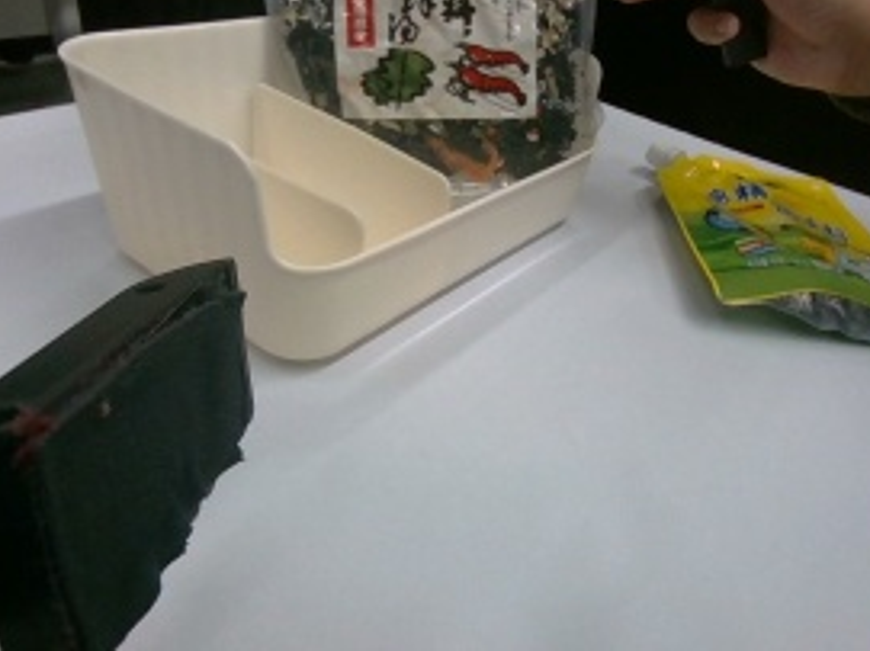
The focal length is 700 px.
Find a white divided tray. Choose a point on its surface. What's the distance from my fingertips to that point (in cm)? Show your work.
Where the fingertips would meet: at (579, 313), depth: about 11.4 cm
White divided tray: at (242, 177), depth: about 21.9 cm
Ahead = object depth - fingertip depth = 21.9 - 11.4 = 10.5 cm
Right of the fingertips: about -9.7 cm
Down from the fingertips: about -3.6 cm
Total distance = sqrt(ahead^2 + right^2 + down^2) = sqrt(10.5^2 + (-9.7)^2 + (-3.6)^2) = 14.7 cm
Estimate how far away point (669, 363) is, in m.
0.32
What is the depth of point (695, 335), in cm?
33.8
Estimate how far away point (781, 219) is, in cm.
42.3
